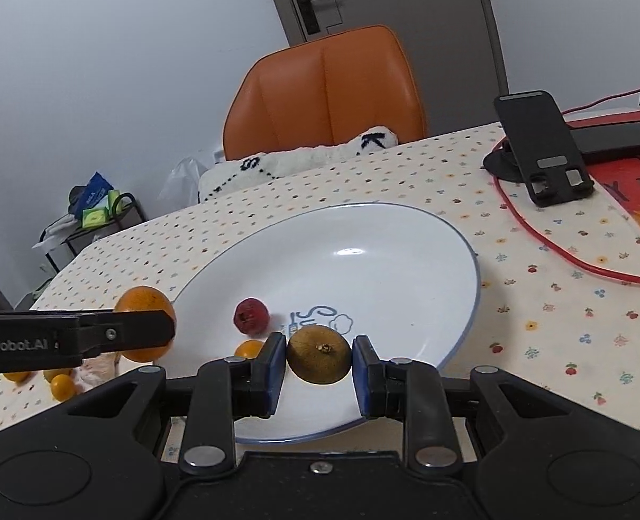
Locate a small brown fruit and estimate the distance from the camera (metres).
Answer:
[319,354], 0.131 metres

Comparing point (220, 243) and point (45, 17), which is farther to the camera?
point (45, 17)

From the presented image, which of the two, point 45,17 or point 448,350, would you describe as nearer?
point 448,350

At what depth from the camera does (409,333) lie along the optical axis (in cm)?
22.8

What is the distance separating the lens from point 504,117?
1.053ft

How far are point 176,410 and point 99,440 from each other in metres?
0.03

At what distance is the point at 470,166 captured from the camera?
393 mm

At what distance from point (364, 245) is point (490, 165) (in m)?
0.18

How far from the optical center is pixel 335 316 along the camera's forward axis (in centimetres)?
26.5

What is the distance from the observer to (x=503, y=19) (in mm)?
1274

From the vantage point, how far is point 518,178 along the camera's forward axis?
13.22 inches

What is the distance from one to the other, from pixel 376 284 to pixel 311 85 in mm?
662

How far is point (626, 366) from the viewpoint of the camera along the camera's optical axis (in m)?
0.16

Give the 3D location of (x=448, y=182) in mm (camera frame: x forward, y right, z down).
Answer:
(379, 129, -77)

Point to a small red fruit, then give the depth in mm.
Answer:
(250, 316), 263 mm

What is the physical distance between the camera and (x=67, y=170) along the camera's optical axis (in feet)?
5.98

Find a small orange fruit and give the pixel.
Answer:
[248,349]

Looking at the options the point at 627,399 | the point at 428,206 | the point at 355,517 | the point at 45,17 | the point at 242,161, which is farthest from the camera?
the point at 45,17

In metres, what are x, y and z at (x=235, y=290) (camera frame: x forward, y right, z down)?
(0.303, -0.066, 0.024)

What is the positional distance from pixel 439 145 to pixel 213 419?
1.529 ft
